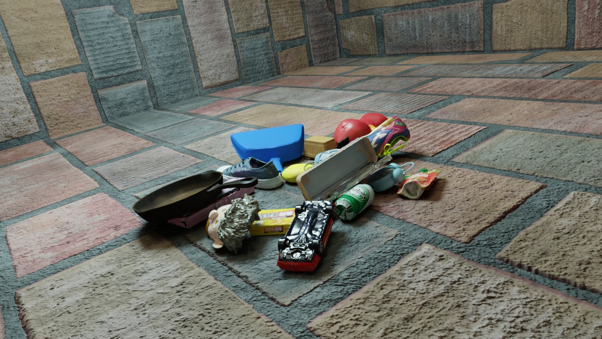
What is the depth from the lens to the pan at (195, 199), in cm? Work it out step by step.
Opposite edges: (146, 220), (254, 178)
True size parallel to the image plane ≈ 27.7 cm
Size in pixels = √((254 − 146)² + (220 − 178)²) = 116 px
Focal length ≈ 430 px
Distance from the camera = focal length × true size ÷ size in pixels = 430 × 27.7 ÷ 116 = 102.7 cm
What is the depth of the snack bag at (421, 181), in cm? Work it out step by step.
Opposite edges: (434, 169), (407, 198)
True size parallel to the image plane ≈ 9.4 cm
Size in pixels = √((434 − 407)² + (198 − 169)²) = 40 px
Distance from the camera = focal length × true size ÷ size in pixels = 430 × 9.4 ÷ 40 = 101.0 cm
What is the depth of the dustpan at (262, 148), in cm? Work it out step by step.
Opposite edges: (232, 144), (304, 134)
True size parallel to the image plane ≈ 22.4 cm
Size in pixels = √((304 − 232)² + (144 − 134)²) = 73 px
Distance from the camera = focal length × true size ÷ size in pixels = 430 × 22.4 ÷ 73 = 131.9 cm
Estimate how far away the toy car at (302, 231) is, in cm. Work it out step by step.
Opposite edges: (316, 200), (293, 271)
True size parallel to the image plane ≈ 14.4 cm
Size in pixels = √((316 − 293)² + (271 − 200)²) = 75 px
Distance from the camera = focal length × true size ÷ size in pixels = 430 × 14.4 ÷ 75 = 82.6 cm
